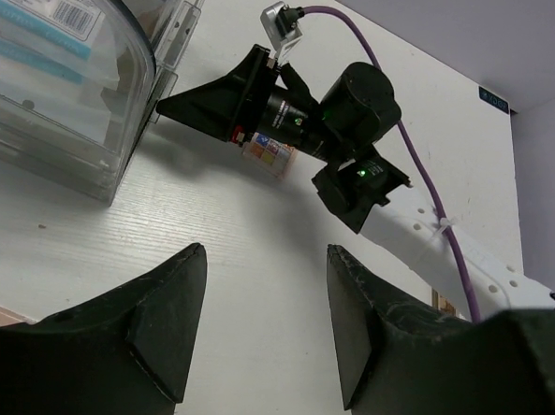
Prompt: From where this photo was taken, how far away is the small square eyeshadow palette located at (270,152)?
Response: Roughly 519 millimetres

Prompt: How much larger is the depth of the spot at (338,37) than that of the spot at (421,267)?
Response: Roughly 270 millimetres

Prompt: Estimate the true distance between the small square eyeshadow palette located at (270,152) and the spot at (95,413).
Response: Roughly 468 millimetres

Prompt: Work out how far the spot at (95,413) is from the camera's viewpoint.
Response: Roughly 66 millimetres

